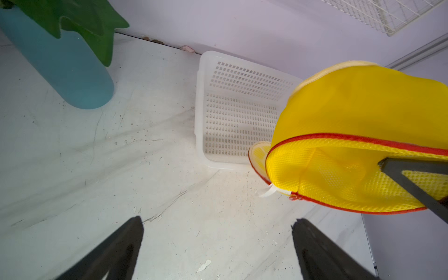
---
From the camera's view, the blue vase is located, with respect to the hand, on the left.
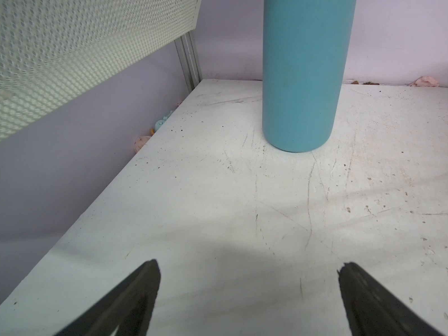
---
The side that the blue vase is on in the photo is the right.
